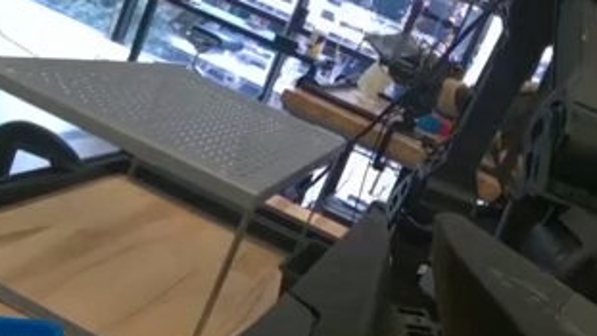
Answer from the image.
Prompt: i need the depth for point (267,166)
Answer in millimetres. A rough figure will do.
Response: 481

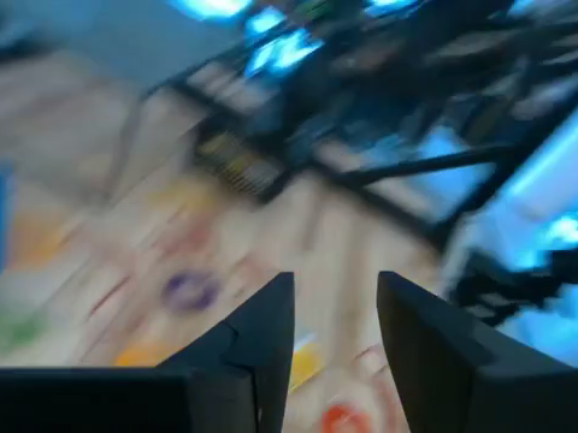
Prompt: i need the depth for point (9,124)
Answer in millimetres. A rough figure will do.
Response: 463

